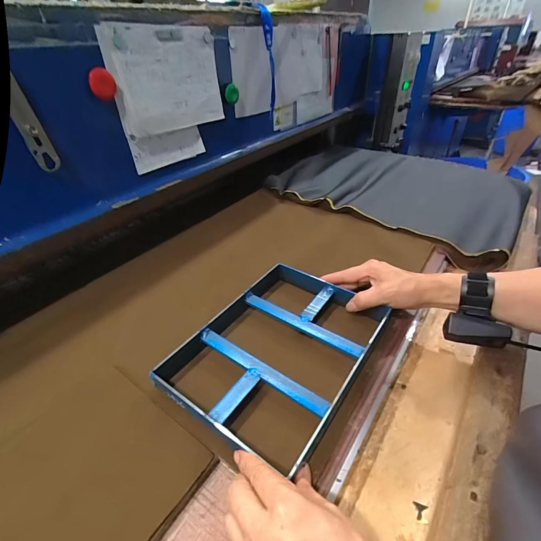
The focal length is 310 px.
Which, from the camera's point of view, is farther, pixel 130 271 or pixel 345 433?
pixel 130 271

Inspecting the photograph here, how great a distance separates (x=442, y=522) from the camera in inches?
10.94

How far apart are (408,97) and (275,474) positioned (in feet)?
4.705

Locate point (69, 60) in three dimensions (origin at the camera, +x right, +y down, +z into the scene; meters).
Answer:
(-0.279, -0.292, 0.432)

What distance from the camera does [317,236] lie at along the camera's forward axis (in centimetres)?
68.0

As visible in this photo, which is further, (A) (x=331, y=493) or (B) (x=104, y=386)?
(B) (x=104, y=386)

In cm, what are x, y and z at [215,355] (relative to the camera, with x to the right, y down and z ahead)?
(-7.3, 11.2, 40.9)

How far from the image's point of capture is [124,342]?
0.438m

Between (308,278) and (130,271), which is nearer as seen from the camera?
(308,278)

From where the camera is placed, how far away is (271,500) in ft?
0.755

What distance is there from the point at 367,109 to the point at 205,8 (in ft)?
2.507

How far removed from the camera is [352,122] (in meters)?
1.131

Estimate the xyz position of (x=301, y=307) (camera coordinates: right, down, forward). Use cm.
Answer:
(4.8, 5.8, 48.6)

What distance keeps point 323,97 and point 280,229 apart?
555 millimetres

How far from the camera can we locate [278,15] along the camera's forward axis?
719 mm

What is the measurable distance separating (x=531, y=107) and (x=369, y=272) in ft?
6.920

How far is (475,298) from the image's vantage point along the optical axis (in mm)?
400

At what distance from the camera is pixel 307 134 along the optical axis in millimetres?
936

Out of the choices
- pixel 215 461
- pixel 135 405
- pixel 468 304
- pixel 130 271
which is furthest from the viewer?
pixel 130 271

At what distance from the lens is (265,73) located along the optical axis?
2.390ft

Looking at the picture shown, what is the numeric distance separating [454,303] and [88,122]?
1.980ft

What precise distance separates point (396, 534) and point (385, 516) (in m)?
0.015

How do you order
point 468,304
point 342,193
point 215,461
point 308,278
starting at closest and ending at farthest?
point 215,461
point 468,304
point 308,278
point 342,193
